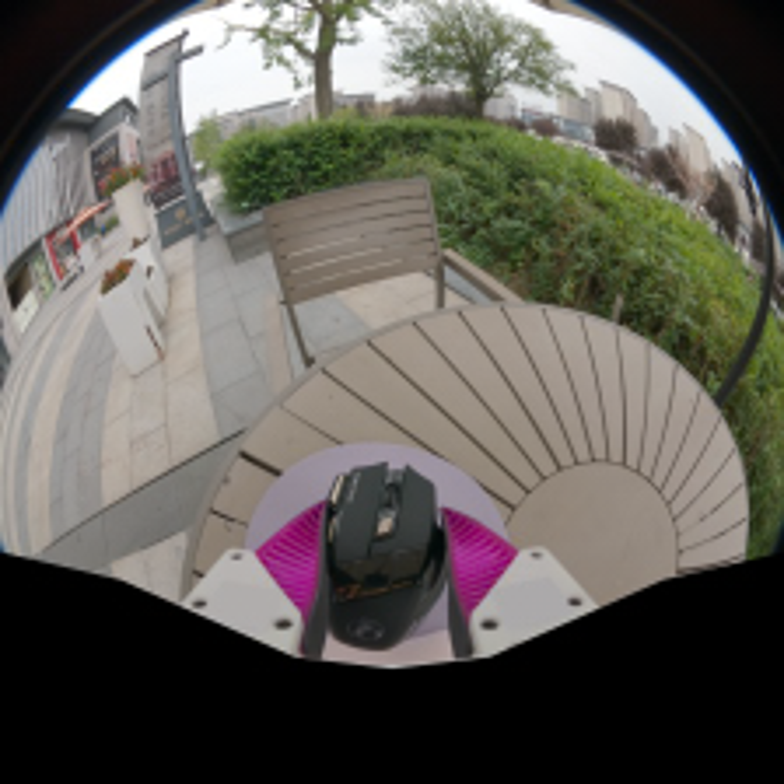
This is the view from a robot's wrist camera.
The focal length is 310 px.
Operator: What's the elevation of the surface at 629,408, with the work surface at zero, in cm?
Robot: 0.0
